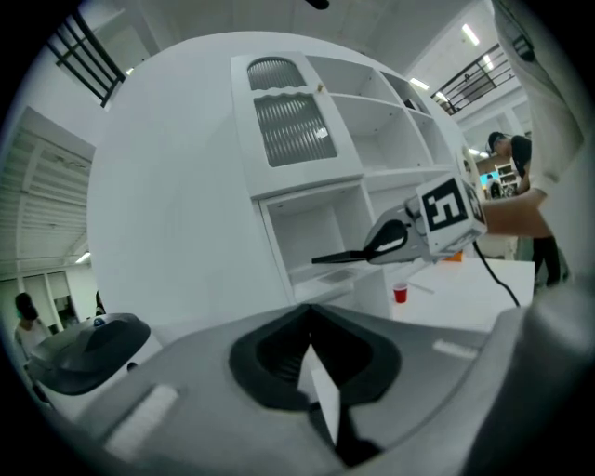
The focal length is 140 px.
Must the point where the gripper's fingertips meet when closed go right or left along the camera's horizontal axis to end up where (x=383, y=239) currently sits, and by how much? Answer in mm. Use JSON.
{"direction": "right", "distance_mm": 151}

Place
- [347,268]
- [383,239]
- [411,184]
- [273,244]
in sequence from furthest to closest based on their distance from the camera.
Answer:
[411,184] → [347,268] → [273,244] → [383,239]

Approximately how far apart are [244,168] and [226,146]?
1.242ft

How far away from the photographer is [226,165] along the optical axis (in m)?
0.507

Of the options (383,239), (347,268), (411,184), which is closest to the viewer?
(383,239)

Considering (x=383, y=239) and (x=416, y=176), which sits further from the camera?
(x=416, y=176)

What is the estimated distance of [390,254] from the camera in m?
0.217

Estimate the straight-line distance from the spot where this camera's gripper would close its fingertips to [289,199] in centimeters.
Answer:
26.1

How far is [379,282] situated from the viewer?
1.268 feet

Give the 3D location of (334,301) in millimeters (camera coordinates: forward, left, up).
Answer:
(579, -142, -289)

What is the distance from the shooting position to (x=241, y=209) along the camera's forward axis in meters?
0.518

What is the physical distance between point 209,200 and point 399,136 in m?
0.898

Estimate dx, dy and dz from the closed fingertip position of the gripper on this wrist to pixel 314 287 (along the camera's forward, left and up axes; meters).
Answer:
(0.248, -0.025, -0.083)

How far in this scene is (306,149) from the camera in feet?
1.037

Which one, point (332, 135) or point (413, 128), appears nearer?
point (332, 135)

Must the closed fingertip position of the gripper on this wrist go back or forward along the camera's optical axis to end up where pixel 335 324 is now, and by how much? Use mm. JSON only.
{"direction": "back", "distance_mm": 33}

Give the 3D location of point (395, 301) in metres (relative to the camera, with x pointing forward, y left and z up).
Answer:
(0.515, -0.408, -0.286)

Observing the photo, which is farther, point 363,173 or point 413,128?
point 413,128

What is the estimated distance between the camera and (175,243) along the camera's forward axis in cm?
46.9

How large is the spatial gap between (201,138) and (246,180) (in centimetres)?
50.7

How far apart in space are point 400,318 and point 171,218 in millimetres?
1004

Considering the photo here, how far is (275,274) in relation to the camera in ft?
1.024

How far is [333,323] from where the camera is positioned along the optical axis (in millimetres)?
79

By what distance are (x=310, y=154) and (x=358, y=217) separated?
0.234 metres

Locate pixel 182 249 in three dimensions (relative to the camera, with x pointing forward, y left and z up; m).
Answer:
(0.474, 0.490, -0.054)

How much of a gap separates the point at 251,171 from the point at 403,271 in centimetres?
83.1

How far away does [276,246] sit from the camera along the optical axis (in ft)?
1.035
